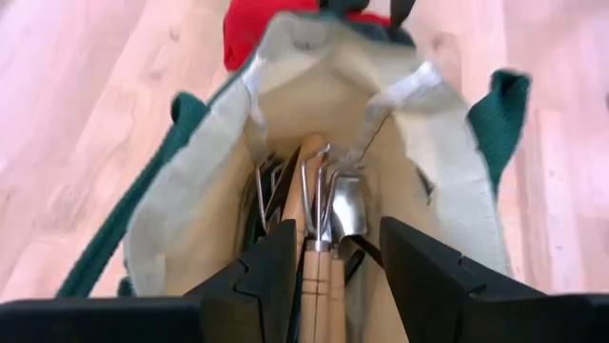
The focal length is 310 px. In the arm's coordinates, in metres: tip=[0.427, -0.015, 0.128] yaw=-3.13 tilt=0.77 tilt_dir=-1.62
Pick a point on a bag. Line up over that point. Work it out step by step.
Bag: at (439, 179)
Spot straight below the gripper: (310, 272)
Gap right in the image ≈ 0.042 m
Gap up in the image ≈ 0.020 m
Image right, in the arm's axes = (cos(yaw), sin(yaw)) = (cos(-3.13), sin(-3.13)) = (-1.000, -0.012)
Image up, in the arm's axes = (-sin(yaw), cos(yaw)) = (0.012, -1.000)
Move = gap right × image right + gap up × image up = 0.042 × (-1.000, -0.012) + 0.020 × (0.012, -1.000) = (-0.042, -0.021) m
Goal = tip + move = (0.427, -0.015) + (-0.042, -0.021) = (0.385, -0.036) m
Distance to move = √((-0.042)² + (-0.021)²) = 0.047 m
Lined up before moving (within 0.02 m)? 0.047 ≥ 0.02, so no
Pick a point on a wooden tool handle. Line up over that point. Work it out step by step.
Wooden tool handle: at (314, 142)
Spot straight below the gripper: (310, 272)
Gap right in the image ≈ -0.003 m
Gap up in the image ≈ 0.055 m
Image right, in the arm's axes = (cos(yaw), sin(yaw)) = (cos(-3.13), sin(-3.13)) = (-1.000, -0.012)
Image up, in the arm's axes = (-sin(yaw), cos(yaw)) = (0.012, -1.000)
Move = gap right × image right + gap up × image up = -0.003 × (-1.000, -0.012) + 0.055 × (0.012, -1.000) = (0.004, -0.055) m
Goal = tip + move = (0.427, -0.015) + (0.004, -0.055) = (0.431, -0.070) m
Distance to move = √(0.004² + (-0.055)²) = 0.055 m
Lined up before moving (within 0.02 m)? 0.055 ≥ 0.02, so no
